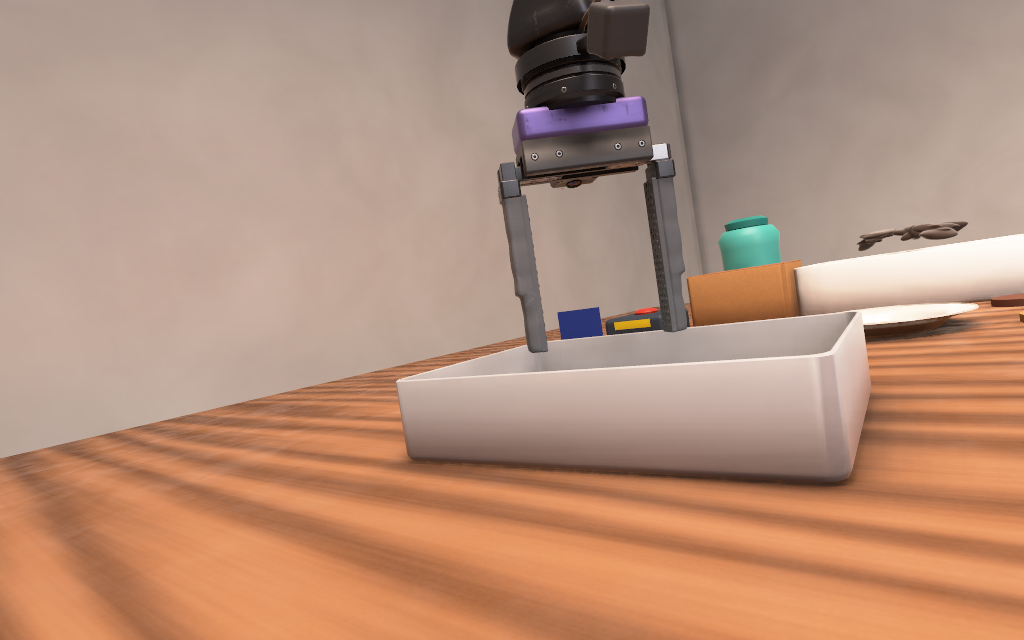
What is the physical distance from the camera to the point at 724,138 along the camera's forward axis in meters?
2.738

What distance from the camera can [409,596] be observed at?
19.6 cm

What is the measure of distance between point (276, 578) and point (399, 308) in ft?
3.857

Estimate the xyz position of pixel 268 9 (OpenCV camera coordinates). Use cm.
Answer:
(-51.2, -65.3, 119.3)

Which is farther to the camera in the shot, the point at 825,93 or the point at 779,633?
the point at 825,93

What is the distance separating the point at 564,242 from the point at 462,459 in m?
1.659

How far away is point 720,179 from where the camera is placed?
9.099 ft

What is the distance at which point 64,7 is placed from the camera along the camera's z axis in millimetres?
919

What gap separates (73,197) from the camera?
35.58 inches

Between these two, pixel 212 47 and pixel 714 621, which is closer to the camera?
pixel 714 621

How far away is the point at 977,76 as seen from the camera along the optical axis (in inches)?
83.98

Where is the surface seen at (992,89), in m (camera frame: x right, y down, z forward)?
(1.789, -0.858, 2.111)

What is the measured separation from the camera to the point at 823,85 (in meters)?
2.452

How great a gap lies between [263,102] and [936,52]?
2.465 metres

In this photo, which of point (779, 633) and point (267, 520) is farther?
point (267, 520)

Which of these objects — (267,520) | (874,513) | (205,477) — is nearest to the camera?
(874,513)

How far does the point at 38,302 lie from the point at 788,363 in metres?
1.039

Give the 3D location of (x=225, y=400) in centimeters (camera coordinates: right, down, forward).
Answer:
(-53.1, 14.9, 105.1)

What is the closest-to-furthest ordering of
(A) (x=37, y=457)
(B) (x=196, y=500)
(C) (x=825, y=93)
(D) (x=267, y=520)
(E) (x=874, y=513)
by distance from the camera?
1. (E) (x=874, y=513)
2. (D) (x=267, y=520)
3. (B) (x=196, y=500)
4. (A) (x=37, y=457)
5. (C) (x=825, y=93)

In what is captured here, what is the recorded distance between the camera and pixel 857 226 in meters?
2.435

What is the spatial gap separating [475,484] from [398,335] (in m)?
1.094

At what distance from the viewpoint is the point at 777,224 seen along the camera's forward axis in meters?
2.635

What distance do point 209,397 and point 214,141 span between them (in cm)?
48.4
